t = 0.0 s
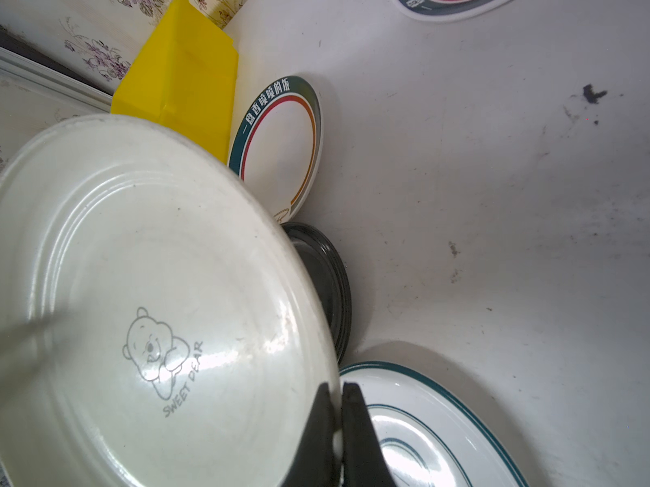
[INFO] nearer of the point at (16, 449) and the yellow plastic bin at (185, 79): The point at (16, 449)
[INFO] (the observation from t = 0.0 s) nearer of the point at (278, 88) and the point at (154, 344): The point at (154, 344)
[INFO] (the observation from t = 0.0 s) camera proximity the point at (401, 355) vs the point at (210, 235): The point at (210, 235)
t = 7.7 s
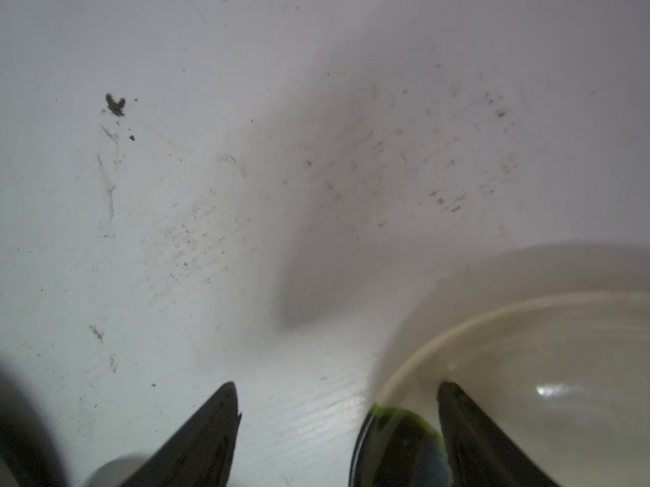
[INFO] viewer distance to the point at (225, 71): 10.7 cm
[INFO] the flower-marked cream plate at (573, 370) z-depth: 8.5 cm
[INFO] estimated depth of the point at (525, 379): 8.9 cm
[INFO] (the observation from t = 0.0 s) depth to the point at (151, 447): 14.2 cm
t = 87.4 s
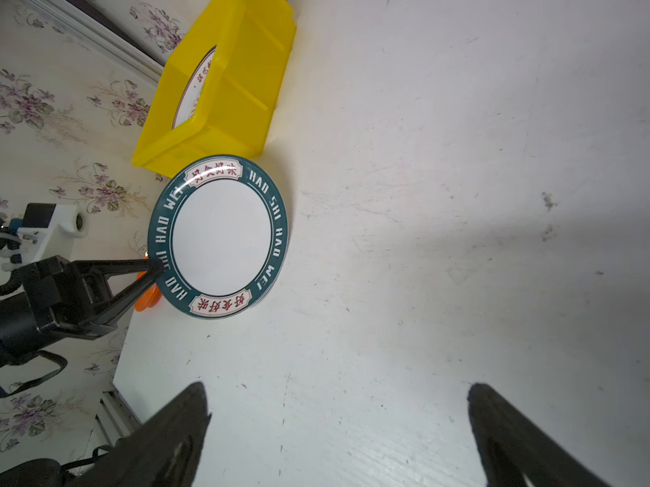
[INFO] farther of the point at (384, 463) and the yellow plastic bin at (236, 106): The yellow plastic bin at (236, 106)
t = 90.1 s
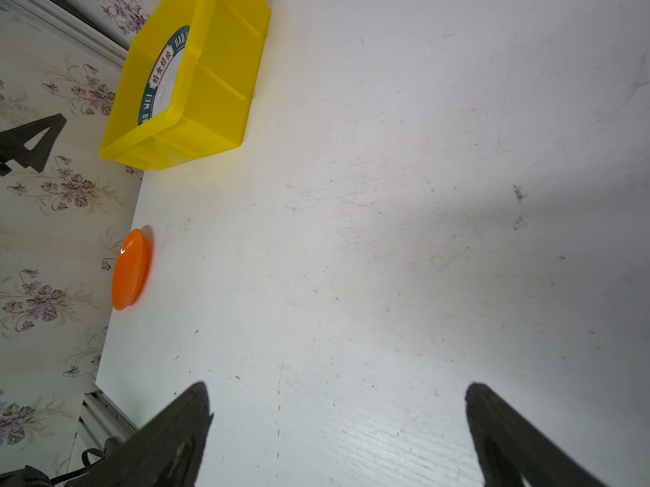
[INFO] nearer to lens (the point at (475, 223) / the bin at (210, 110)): The point at (475, 223)
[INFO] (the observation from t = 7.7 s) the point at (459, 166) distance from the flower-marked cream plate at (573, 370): 7.1 cm
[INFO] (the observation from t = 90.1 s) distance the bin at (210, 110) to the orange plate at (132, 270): 37.5 cm
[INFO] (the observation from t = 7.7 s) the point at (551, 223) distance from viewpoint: 8.1 cm
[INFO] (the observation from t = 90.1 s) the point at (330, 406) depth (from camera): 21.9 cm
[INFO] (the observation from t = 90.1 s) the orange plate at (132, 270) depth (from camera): 55.5 cm
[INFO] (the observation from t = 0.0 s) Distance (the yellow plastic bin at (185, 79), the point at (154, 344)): 35.7 cm
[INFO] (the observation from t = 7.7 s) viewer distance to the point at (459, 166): 8.7 cm
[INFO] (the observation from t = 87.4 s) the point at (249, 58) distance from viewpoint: 36.7 cm
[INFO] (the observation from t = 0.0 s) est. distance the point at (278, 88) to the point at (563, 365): 35.5 cm
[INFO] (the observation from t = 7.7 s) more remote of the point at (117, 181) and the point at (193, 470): The point at (117, 181)
